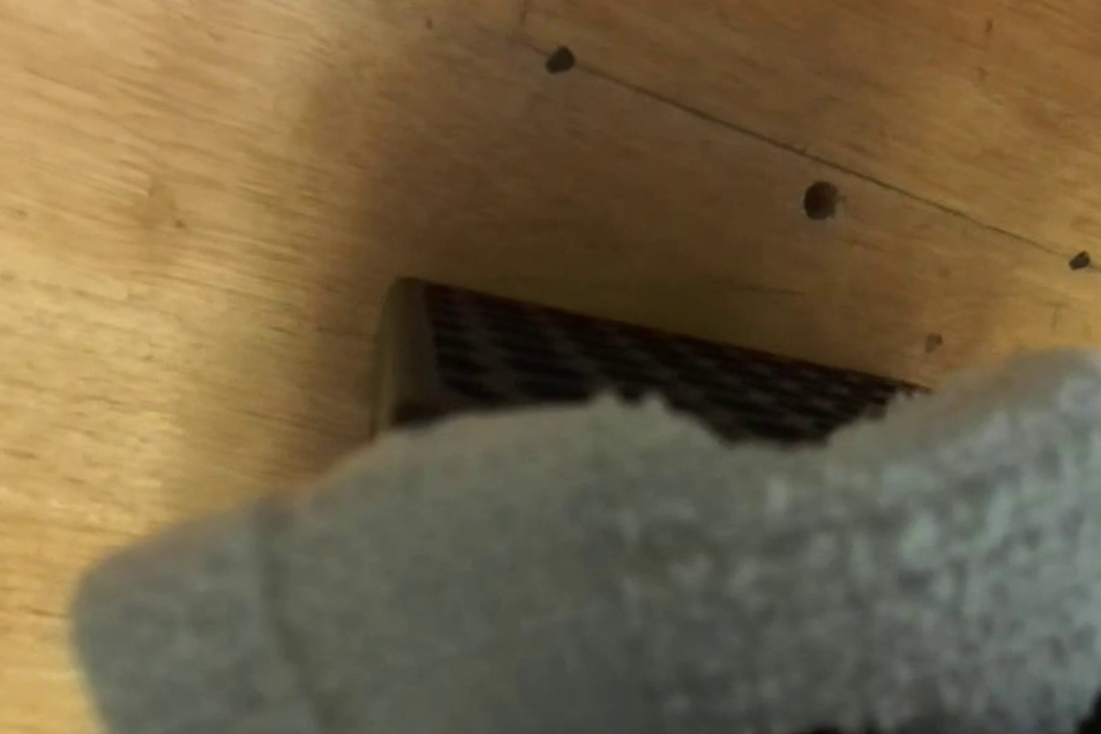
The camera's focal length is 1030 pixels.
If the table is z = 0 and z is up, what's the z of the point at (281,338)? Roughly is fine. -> Measured up from the table, the point at (281,338) is at 0.00 meters.
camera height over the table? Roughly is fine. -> The camera is 0.25 meters above the table.
